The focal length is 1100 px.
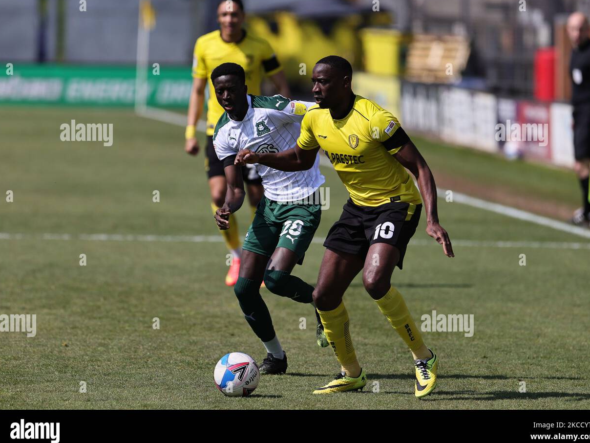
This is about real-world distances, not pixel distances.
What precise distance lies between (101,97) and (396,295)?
32.7 meters

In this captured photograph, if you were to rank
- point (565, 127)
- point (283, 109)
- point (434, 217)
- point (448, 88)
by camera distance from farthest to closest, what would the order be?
point (448, 88)
point (565, 127)
point (283, 109)
point (434, 217)

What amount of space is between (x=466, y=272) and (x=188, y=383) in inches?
211

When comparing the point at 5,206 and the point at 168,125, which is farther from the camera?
the point at 168,125

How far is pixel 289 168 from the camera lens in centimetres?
773

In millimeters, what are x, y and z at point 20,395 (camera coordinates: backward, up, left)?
(-7023, -1106, 1750)

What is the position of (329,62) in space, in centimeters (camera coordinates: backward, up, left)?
(-704, 101, -22)

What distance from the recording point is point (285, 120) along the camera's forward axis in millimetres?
8226

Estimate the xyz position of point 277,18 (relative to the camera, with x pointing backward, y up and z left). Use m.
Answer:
(-44.55, 8.22, 0.72)

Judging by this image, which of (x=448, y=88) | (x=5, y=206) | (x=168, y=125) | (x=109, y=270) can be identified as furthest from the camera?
(x=168, y=125)

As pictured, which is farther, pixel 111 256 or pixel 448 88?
pixel 448 88

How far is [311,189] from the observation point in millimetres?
8264

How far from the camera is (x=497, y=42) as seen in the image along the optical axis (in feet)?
118

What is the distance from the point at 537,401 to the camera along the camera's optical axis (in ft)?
23.0

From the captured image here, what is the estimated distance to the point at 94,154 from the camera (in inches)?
953

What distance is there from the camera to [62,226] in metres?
14.9

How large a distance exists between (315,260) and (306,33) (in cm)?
3156

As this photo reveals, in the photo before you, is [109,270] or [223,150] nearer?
[223,150]

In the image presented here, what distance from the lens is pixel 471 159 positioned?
23.6 m

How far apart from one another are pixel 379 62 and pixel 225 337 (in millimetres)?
32730

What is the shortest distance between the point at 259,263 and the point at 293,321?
1873 mm

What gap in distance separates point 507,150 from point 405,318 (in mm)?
16940

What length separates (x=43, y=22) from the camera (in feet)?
150
